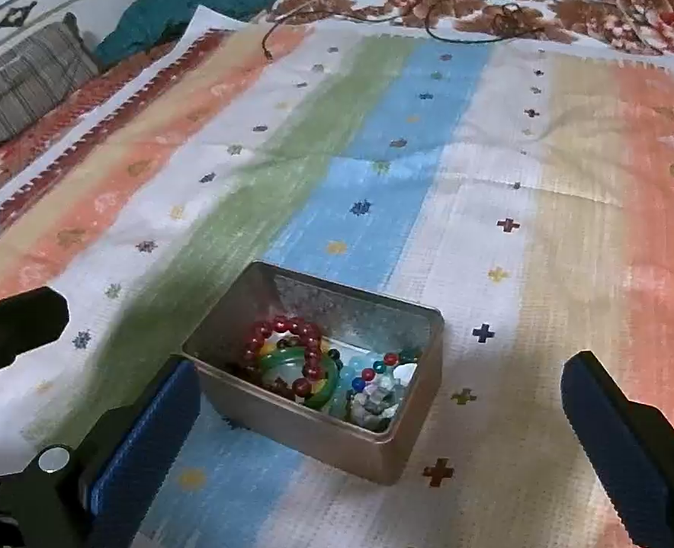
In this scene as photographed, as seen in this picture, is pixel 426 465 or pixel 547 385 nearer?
pixel 426 465

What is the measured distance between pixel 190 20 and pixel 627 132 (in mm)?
877

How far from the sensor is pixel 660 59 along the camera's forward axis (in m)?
0.59

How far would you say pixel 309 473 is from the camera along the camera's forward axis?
275mm

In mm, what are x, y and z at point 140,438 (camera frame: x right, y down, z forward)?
(-40, 33, 84)

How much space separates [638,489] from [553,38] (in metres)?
0.81

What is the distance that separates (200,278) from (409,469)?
24.4cm

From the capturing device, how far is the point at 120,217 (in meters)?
0.50

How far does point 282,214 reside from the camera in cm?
45.6

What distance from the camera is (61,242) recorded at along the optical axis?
1.585 ft

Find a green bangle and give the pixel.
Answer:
(298, 363)

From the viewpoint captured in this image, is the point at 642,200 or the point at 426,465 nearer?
the point at 426,465

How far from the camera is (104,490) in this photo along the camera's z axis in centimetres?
7.0

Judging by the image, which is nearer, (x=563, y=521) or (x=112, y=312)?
(x=563, y=521)

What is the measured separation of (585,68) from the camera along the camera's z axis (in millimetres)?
586

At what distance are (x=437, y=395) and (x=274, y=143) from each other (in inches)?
14.59

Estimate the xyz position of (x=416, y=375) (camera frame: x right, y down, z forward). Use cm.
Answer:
(4.2, 5.5, 24.7)

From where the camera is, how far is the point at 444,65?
63.6 cm
